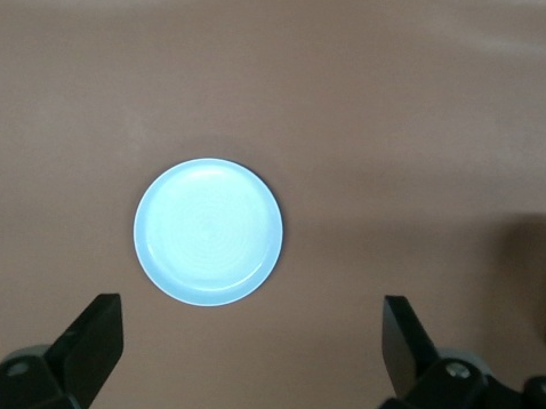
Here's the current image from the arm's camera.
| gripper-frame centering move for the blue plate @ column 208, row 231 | Left by 0.082 m and down by 0.072 m. |
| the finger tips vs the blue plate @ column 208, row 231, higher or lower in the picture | Lower. |
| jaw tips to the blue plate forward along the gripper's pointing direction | 0.398 m. |
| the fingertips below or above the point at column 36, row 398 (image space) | Above. |
